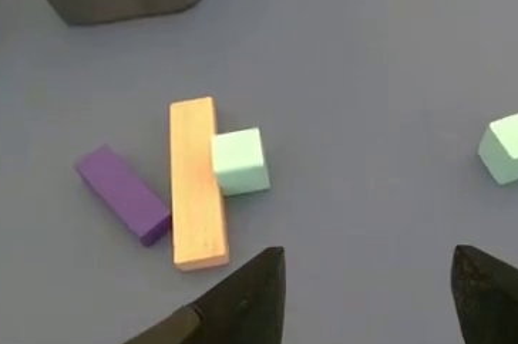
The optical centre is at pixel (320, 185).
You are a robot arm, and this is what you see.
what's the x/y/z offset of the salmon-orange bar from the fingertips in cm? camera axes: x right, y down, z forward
(-8.4, -0.6, 16.2)
